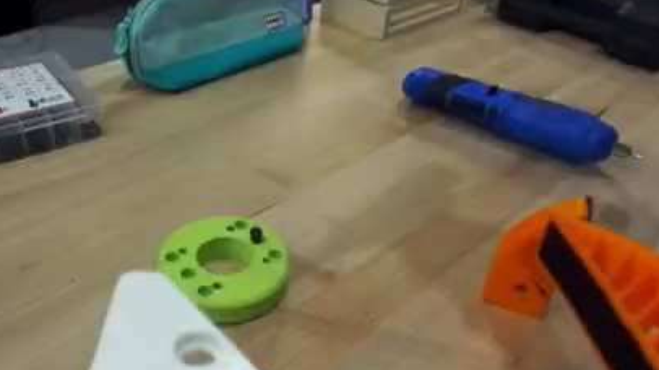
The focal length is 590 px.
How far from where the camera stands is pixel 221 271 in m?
0.402

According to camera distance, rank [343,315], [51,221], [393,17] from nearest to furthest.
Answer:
[343,315] < [51,221] < [393,17]

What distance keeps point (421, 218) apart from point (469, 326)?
11.4 centimetres

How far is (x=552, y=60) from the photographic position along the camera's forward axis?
0.782 metres

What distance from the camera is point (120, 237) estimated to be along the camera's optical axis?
422mm

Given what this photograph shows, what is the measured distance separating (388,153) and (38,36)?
130.1 cm

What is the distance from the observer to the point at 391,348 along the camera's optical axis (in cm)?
36.8

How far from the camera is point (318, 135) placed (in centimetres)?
57.3

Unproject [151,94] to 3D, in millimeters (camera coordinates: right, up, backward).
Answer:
(-187, 94, -608)

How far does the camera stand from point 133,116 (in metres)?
0.567

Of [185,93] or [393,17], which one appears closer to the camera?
[185,93]

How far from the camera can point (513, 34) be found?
2.781 feet

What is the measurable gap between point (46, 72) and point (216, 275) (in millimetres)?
315

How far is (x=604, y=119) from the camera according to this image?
2.165 ft

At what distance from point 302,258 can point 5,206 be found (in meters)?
0.234

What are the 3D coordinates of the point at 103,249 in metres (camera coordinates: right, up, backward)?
(-0.163, -0.046, -0.410)

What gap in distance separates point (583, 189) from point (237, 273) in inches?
12.63

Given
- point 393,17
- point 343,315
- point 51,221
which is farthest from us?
point 393,17

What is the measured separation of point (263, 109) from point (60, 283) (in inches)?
11.42

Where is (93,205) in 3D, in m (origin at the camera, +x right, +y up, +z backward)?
(-0.186, -0.016, -0.450)

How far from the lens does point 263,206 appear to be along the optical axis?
0.472 m

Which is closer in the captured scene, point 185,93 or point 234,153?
point 234,153

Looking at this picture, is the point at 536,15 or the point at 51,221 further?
the point at 536,15
